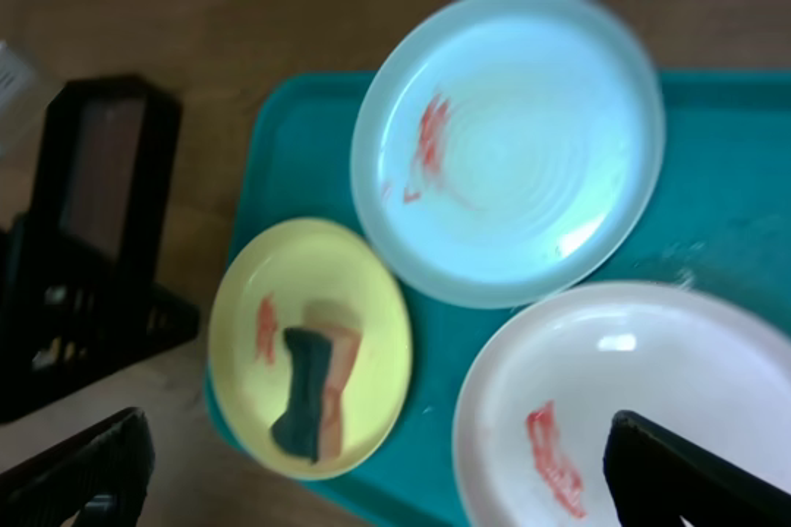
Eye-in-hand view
With respect to the fingers, the teal tray at (740, 234) is located on the right.
The sideways and vertical offset from the gripper's axis to the white plate at (509, 138) is eight centimetres to the right and two centimetres up.
The camera sees the teal tray at (740, 234) at a depth of twenty-four centimetres.
Looking down the gripper's axis, the fingertips are behind the white plate at (509, 138) by twenty-three centimetres.
